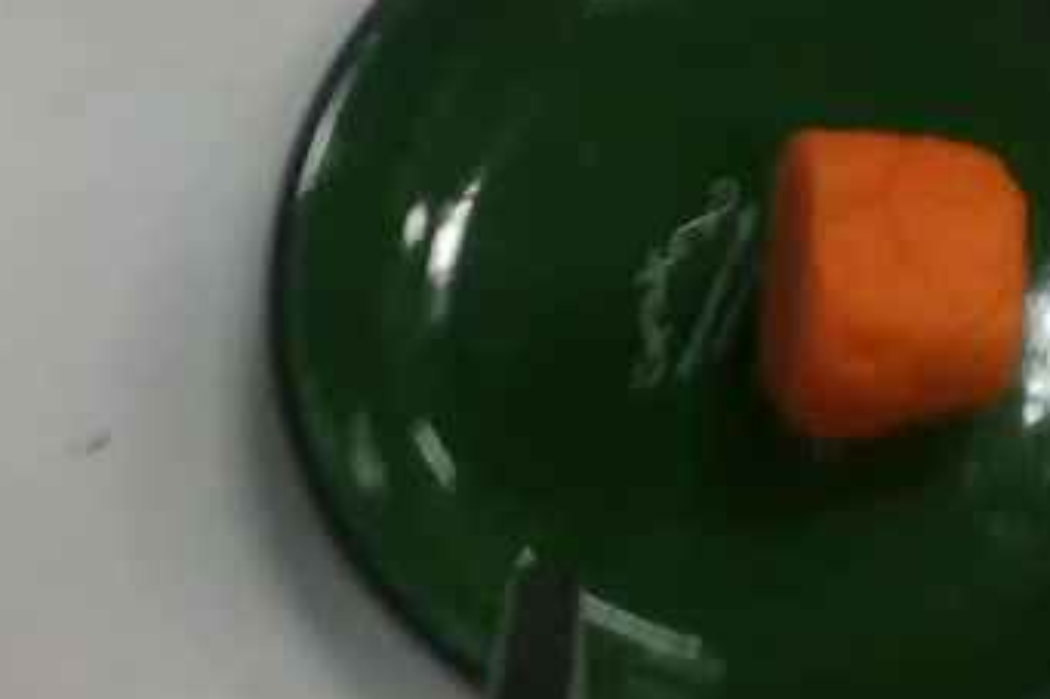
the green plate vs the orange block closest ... orange block
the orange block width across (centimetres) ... 5.6
